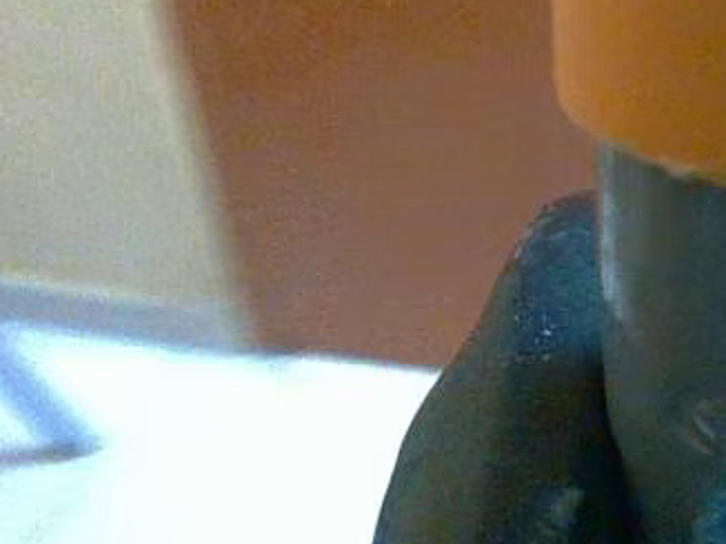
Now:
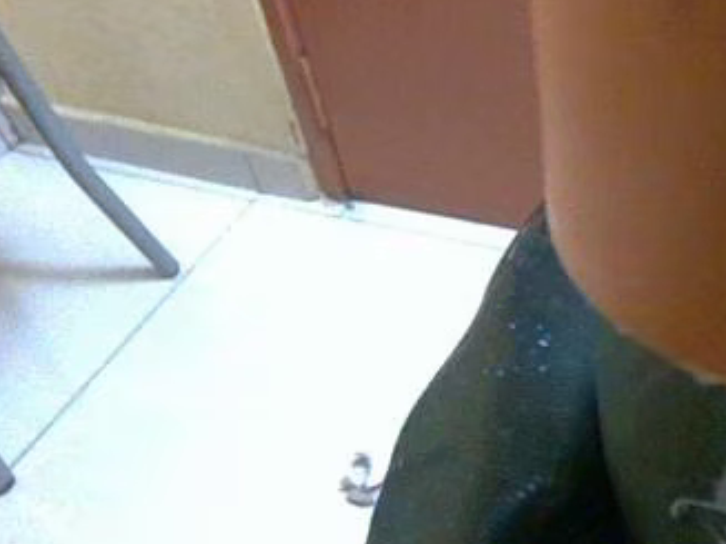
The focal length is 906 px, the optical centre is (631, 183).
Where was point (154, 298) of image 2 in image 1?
[63, 481]
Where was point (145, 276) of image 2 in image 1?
[53, 457]
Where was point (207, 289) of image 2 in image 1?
[124, 465]
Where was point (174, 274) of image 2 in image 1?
[87, 451]
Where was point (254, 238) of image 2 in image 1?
[178, 401]
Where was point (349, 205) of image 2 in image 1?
[283, 357]
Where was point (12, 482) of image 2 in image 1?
out of view
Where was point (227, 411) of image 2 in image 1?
out of view
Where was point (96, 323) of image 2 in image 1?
out of view
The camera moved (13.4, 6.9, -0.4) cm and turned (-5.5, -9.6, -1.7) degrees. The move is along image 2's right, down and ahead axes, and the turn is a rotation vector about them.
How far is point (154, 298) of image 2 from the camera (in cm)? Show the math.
Match in image 1: (63, 481)
Lens distortion: small
With the camera's turn undone = (63, 481) rotated by (5.5, 9.6, 1.7) degrees = (260, 354)
Shift in x = 260 − 154 = 106 px
Pixels from centre = 260 − 631 = -371 px
Depth = (focal length × move right − pixels from centre × move ahead) / shift = (906 × 13.4 − (-371) × (-0.4)) / 106 = (12140.4 − 148.4) / 106 = 11992 / 106 = 113.1 cm
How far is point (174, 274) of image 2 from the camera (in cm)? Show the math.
Match in image 1: (87, 451)
Lens distortion: small
With the camera's turn undone = (87, 451) rotated by (5.5, 9.6, 1.7) degrees = (280, 329)
Shift in x = 280 − 174 = 106 px
Pixels from centre = 280 − 631 = -351 px
Depth = (focal length × move right − pixels from centre × move ahead) / shift = (906 × 13.4 − (-351) × (-0.4)) / 106 = (12140.4 − 140.4) / 106 = 12000 / 106 = 113.2 cm
